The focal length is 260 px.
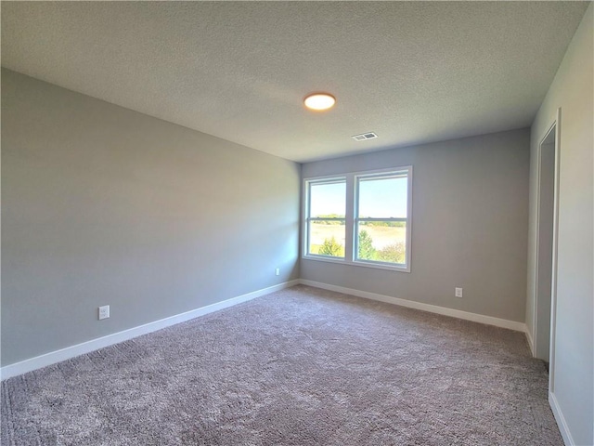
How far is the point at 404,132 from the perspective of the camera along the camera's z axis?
332 cm

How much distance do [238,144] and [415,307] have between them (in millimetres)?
3632

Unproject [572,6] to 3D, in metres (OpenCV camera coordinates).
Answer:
(1.45, -1.15, 1.36)

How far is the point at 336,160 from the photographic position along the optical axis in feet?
15.5

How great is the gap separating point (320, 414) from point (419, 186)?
129 inches

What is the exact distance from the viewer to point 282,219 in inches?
189

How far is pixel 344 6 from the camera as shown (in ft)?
4.56

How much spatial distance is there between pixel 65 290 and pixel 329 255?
3.73 metres

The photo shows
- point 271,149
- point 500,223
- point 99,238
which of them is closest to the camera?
point 99,238

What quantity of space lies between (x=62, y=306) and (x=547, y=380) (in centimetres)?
422

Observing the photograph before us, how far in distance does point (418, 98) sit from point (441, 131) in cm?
115

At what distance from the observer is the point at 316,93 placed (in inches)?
91.1

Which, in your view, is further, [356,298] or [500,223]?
[356,298]

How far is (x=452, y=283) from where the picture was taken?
3.58m

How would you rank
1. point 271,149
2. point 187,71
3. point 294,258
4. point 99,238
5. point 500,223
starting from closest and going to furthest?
point 187,71, point 99,238, point 500,223, point 271,149, point 294,258

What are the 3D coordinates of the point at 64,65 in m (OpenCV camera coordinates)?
(-1.81, -1.22, 2.00)

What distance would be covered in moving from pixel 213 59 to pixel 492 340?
382cm

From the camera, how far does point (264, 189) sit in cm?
439

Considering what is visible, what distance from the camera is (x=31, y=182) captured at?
218 cm

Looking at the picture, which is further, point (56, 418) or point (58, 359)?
point (58, 359)

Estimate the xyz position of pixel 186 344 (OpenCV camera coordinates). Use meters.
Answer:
(-1.16, 1.26, 2.68)

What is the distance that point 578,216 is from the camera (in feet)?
4.75
